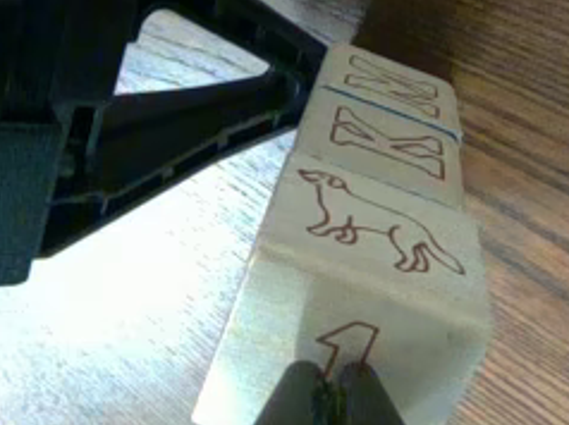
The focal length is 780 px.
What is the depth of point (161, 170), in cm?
15.6
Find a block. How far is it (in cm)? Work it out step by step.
Location: (366, 275)
Edge pixels: (242, 286), (471, 369)
Span in the image = √((471 − 242)² + (369 − 286)²) = 244 px
Physical span ≈ 2.9 cm
Distance from the camera = focal length × physical span ÷ span in the image = 780 × 2.9 ÷ 244 = 9.3 cm
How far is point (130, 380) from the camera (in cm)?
25.3
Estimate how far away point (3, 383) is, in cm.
29.7
